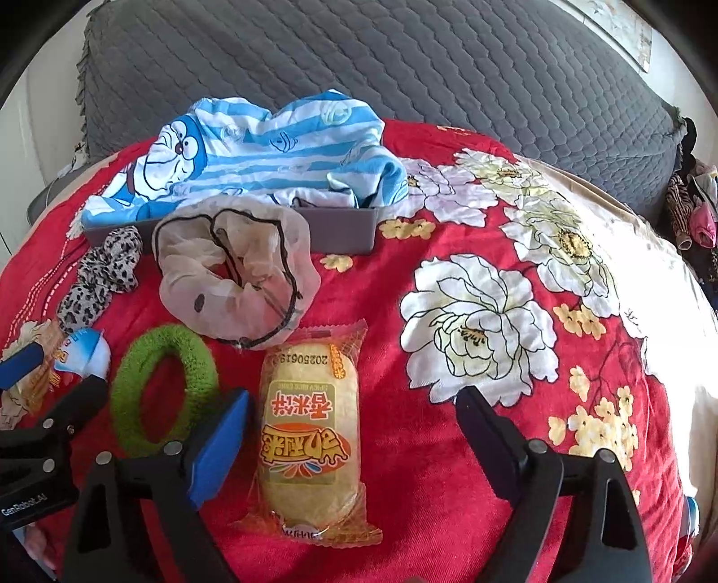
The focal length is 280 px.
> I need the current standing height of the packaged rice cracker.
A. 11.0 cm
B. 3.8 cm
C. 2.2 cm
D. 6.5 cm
C
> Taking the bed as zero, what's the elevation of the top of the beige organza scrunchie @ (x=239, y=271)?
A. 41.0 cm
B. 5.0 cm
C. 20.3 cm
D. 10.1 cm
B
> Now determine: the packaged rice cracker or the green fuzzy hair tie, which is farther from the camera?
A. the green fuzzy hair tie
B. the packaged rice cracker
A
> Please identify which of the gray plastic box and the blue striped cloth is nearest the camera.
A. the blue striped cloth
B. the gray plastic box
B
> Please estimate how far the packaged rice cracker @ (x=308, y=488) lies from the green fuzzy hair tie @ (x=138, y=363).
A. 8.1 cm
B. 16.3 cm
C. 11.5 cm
C
